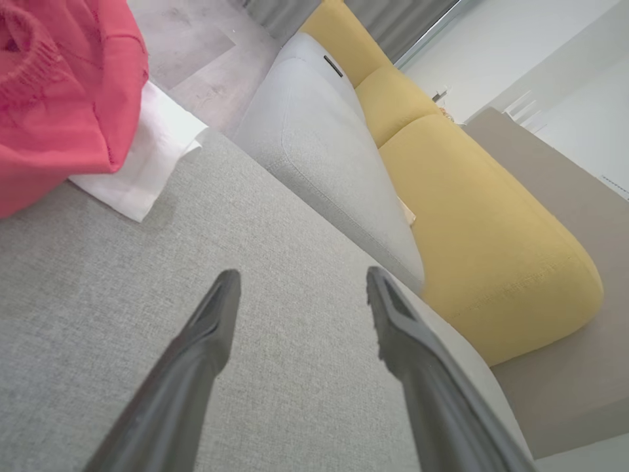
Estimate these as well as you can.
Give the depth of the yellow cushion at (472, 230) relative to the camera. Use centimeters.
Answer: 93.1
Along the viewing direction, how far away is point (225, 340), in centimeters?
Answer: 8.3
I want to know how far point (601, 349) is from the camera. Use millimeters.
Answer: 806
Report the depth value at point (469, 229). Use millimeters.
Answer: 940
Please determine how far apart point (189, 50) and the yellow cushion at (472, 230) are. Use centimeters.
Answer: 145.1
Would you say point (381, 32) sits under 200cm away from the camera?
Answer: no
